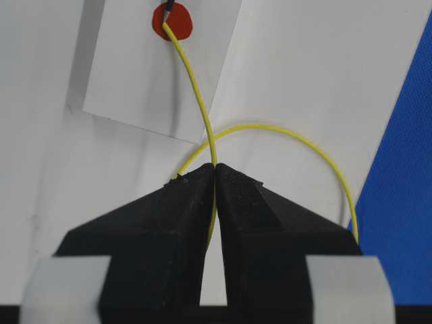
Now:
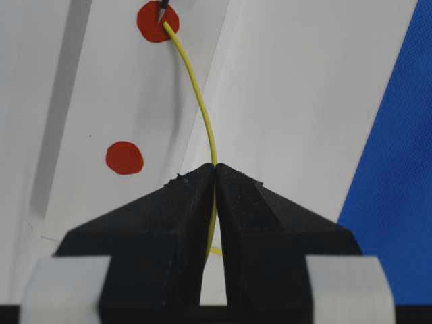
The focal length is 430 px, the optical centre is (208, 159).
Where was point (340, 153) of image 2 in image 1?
[395, 32]
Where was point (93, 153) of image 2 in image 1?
[139, 16]
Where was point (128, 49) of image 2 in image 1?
out of view
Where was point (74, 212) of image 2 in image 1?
[118, 83]
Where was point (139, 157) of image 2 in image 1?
[187, 21]
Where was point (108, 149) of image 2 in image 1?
[155, 11]
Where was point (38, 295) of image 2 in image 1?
on the gripper
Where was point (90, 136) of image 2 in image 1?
out of view
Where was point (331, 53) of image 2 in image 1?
out of view
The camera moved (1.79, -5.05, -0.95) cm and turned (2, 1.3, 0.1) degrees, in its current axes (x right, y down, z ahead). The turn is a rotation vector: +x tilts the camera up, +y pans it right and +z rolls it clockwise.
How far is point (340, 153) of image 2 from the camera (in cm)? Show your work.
Same point in image 1: (395, 32)
Lens distortion: small
Without the rotation = (395, 32) rotated by (-2, -1.3, -0.1) degrees = (382, 49)
Disparity in y = 49 - 153 = -104 px
Pixels from centre = 49 - 159 = -110 px
Depth = (focal length * move down - pixels from centre * move ahead) / disparity = (430 * (-5.05) - (-110) * (-0.95)) / (-104) = (-2171.5 - 104.5) / (-104) = -2276 / (-104) = 21.9 cm
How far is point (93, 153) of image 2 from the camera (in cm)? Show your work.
Same point in image 1: (139, 16)
Lens distortion: small
Without the rotation = (139, 16) rotated by (-2, -1.3, -0.1) degrees = (130, 32)
Disparity in y = 32 - 153 = -121 px
Pixels from centre = 32 - 159 = -127 px
Depth = (focal length * move down - pixels from centre * move ahead) / disparity = (430 * (-5.05) - (-127) * (-0.95)) / (-121) = (-2171.5 - 120.65) / (-121) = -2292.15 / (-121) = 18.9 cm
